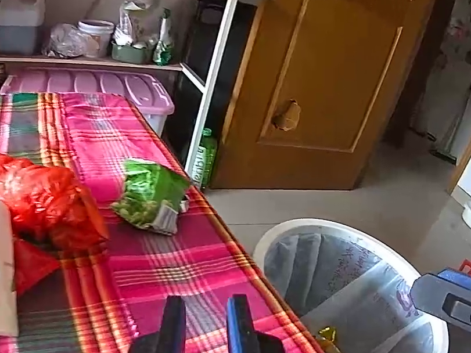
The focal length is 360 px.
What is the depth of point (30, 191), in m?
0.213
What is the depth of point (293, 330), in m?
0.230
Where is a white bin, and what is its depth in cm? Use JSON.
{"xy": [355, 308], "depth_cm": 44.4}
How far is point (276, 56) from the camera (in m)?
1.087
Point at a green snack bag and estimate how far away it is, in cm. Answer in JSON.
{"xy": [151, 198], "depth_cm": 27.5}
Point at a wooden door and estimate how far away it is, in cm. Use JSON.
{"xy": [343, 6], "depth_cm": 102.9}
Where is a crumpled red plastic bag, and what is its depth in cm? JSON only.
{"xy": [41, 201], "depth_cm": 21.2}
